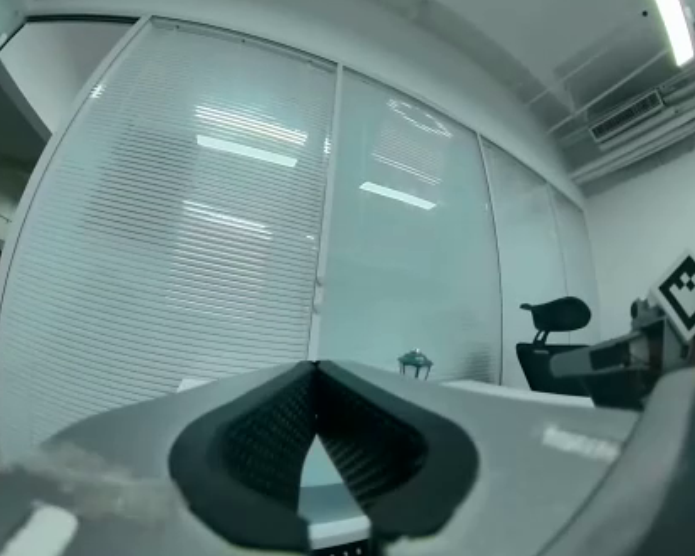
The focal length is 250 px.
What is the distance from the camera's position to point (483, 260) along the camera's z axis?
1370mm

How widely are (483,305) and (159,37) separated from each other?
213.6cm

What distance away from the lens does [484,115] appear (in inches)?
64.33

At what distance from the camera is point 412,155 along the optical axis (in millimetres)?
1217

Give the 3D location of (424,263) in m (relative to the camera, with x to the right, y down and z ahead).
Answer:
(0.347, -0.059, 1.155)

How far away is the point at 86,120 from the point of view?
52.8 cm

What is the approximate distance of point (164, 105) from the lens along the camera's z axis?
0.68 m

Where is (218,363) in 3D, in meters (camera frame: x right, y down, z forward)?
(-0.391, 0.281, 0.733)

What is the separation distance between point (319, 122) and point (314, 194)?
0.38m

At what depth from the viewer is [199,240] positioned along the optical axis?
73.5cm

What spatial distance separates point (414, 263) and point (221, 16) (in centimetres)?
162.3

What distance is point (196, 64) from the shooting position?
744 millimetres

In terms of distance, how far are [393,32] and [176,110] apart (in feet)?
5.46

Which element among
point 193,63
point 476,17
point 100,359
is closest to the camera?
point 100,359

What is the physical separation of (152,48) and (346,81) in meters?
1.00

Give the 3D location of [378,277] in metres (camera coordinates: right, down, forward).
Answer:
(0.125, -0.002, 1.033)

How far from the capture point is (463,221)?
4.359ft

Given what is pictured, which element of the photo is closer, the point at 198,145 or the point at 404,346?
the point at 198,145

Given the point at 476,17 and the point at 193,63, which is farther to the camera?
the point at 476,17

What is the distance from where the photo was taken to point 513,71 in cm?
170.8

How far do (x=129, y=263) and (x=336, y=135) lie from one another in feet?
3.17

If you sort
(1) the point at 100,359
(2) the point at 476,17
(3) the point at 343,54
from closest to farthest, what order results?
1. (1) the point at 100,359
2. (3) the point at 343,54
3. (2) the point at 476,17

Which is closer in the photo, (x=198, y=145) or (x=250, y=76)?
(x=198, y=145)
